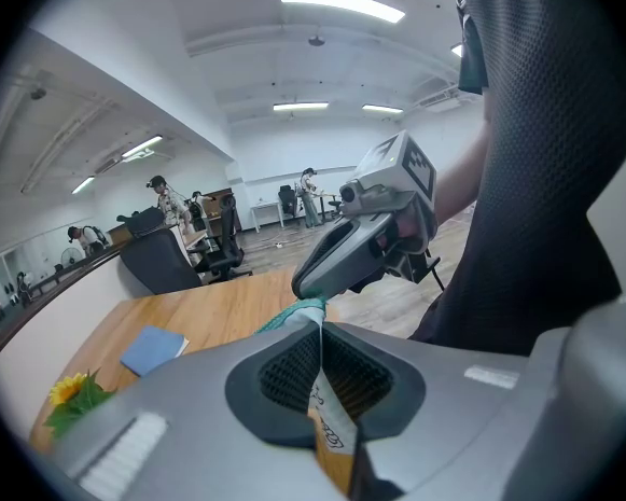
Quick one: how much further out is pixel (375, 102) than pixel (235, 322)?
Answer: approximately 9 feet
What is the distance between the camera and pixel (259, 230)?
Answer: approximately 15 feet
How much is the distance from pixel (375, 102) to pixel (235, 322)?
Answer: approximately 17 feet
What's the depth to pixel (375, 107)?
Answer: approximately 10 feet
